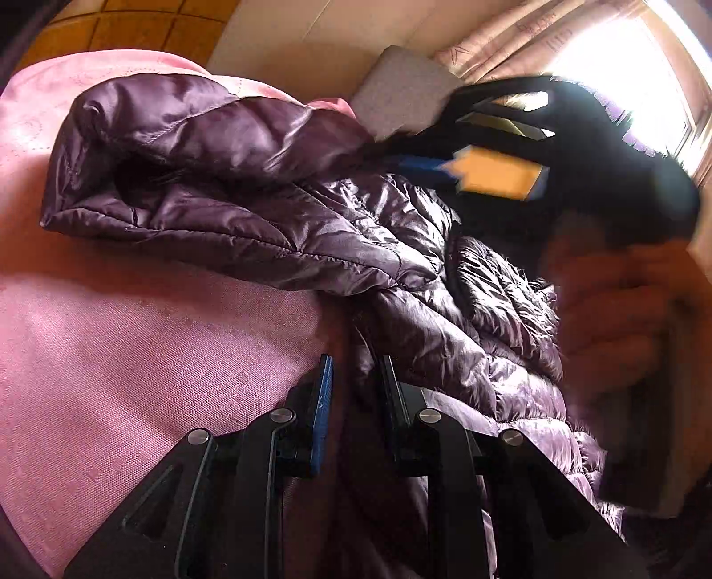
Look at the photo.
Prompt: From where the camera sits, does point column 528, row 343 lie nearer than the purple quilted puffer jacket at pixel column 337, row 232?
Response: no

Prompt: Find the distance between point column 576, row 180 and point column 556, row 369. Answer in a sentence.
Response: The segment joining point column 576, row 180 and point column 556, row 369 has a length of 0.151 m.

Prompt: Give me the depth of point column 556, row 369. Answer in a sentence.
Response: Point column 556, row 369 lies at roughly 0.171 m from the camera.

